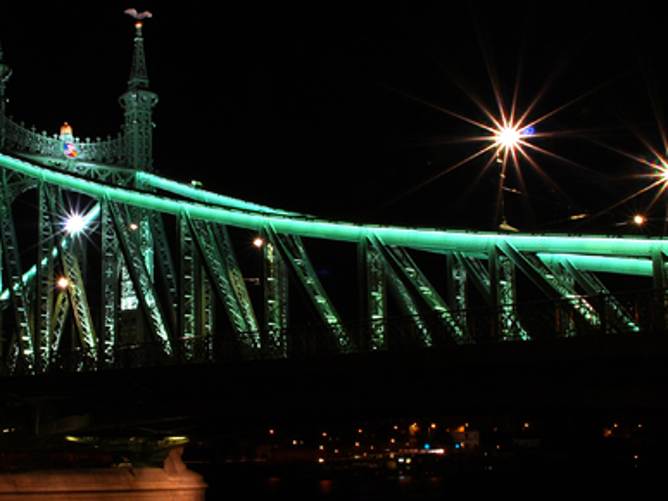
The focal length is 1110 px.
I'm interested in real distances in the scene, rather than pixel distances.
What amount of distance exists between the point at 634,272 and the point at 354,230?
8.45m

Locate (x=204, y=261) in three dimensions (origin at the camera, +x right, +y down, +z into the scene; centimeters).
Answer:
(-537, 45, 4588)

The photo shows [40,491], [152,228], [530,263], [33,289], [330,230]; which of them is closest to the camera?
[40,491]

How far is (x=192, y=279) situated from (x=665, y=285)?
19812 millimetres

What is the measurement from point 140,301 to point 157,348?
10.9 metres

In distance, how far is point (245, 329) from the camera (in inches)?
1645

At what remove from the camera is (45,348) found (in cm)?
4919

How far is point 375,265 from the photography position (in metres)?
35.3

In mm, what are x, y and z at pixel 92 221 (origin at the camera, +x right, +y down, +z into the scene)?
(-14165, -1717, 64220)

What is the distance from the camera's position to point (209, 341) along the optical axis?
111 feet

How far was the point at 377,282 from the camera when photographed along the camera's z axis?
35.1 m

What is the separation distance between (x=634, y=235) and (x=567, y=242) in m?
1.75

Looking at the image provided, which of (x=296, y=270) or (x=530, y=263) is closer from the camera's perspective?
(x=530, y=263)

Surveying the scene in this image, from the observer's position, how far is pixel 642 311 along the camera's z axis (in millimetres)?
26011

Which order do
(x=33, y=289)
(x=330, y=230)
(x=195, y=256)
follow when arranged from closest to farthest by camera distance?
(x=330, y=230) → (x=195, y=256) → (x=33, y=289)

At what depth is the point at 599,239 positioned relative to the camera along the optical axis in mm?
29839

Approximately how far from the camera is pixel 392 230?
34.6m

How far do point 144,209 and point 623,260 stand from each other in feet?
89.0

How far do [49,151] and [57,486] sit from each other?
39.7 meters

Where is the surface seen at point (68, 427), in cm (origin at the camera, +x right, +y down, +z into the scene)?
(-966, 645, 3942)

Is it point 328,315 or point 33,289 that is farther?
point 33,289

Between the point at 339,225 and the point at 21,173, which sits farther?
the point at 21,173

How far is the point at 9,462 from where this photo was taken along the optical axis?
58.4 meters
